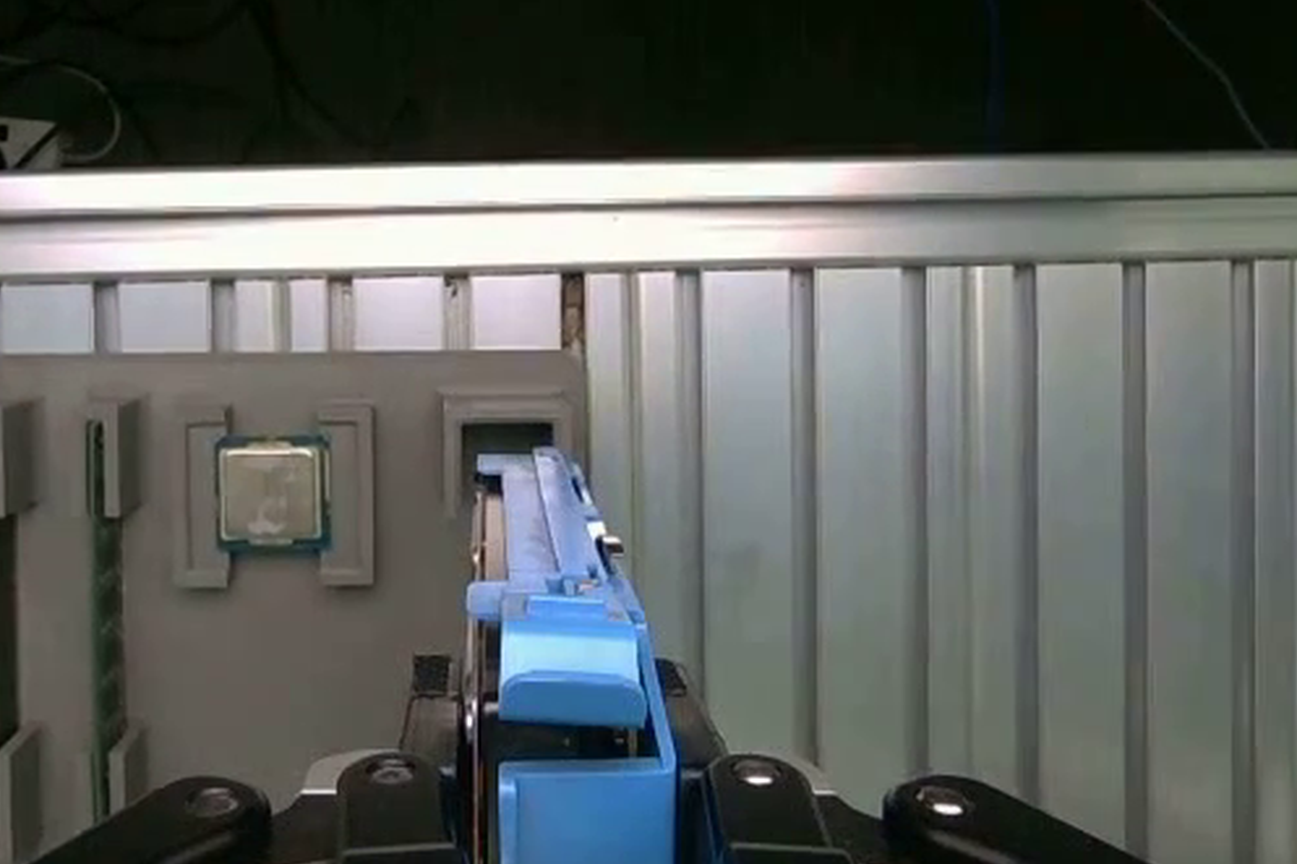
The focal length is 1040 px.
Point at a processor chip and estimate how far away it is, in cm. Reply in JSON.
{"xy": [270, 494], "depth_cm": 33.2}
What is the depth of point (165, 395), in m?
0.341
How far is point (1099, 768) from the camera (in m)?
0.365
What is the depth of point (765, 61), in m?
1.191
